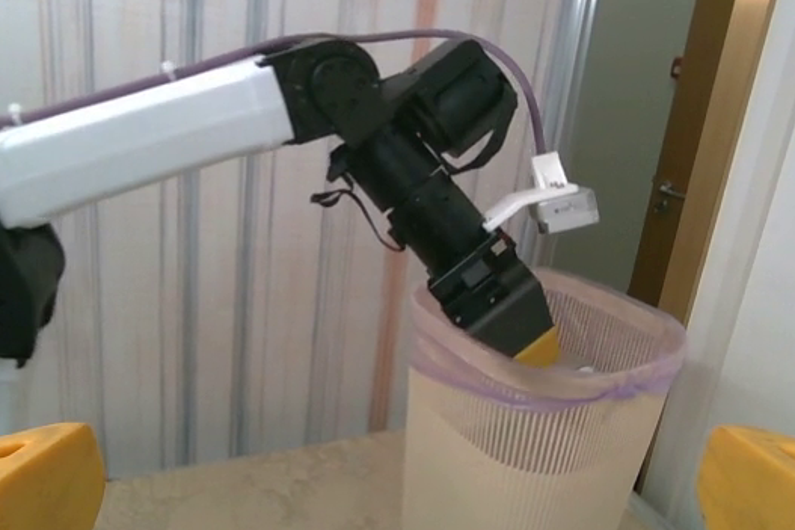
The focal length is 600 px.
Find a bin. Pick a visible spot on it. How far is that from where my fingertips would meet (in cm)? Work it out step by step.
Where the fingertips would meet: pixel (399, 452), depth ~ 9.4 cm
Bin: pixel (524, 456), depth ~ 52.1 cm
Ahead = object depth - fingertip depth = 52.1 - 9.4 = 42.7 cm
Right of the fingertips ~ 11.3 cm
Down from the fingertips ~ 15.8 cm
Distance = sqrt(ahead**2 + right**2 + down**2) = sqrt(42.7**2 + 11.3**2 + 15.8**2) = 46.9 cm
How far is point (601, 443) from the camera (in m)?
0.508
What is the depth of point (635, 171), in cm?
236.4
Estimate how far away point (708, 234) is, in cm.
78.7
